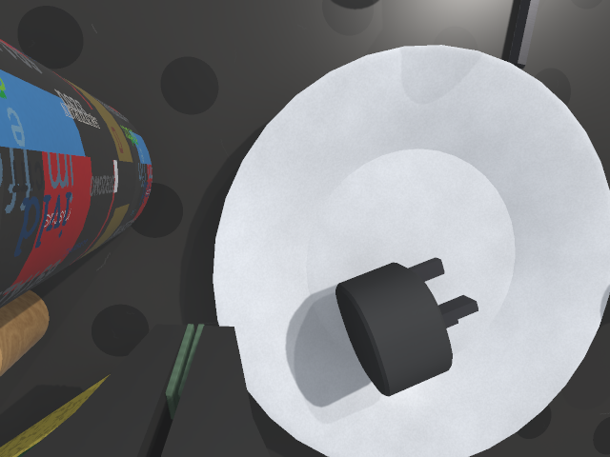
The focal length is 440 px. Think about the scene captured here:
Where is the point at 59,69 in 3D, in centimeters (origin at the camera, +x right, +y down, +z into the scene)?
(-8.6, -5.6, 15.3)

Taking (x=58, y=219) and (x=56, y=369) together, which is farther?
(x=56, y=369)

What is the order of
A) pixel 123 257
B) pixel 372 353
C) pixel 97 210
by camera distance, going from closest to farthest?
pixel 97 210 → pixel 372 353 → pixel 123 257

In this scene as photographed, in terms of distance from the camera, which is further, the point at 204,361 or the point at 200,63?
the point at 200,63

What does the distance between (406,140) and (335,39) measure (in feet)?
0.16

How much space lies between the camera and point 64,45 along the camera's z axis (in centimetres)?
15.3

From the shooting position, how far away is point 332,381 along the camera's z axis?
178mm

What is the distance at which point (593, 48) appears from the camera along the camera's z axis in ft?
0.63

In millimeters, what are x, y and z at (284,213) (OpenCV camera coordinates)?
(-8, -6, 165)

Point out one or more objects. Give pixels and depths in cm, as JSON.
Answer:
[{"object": "plate", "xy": [409, 200], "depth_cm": 18.1}, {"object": "plug", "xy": [400, 324], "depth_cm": 14.1}]

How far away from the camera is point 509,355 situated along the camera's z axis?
193 millimetres

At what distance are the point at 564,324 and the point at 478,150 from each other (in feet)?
0.28

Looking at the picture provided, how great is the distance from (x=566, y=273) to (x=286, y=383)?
12.9 centimetres

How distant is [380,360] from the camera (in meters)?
0.14

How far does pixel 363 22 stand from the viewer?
0.17 metres

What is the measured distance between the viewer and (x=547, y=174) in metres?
0.18

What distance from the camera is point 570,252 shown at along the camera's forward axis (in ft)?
0.62

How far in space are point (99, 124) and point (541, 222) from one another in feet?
0.58
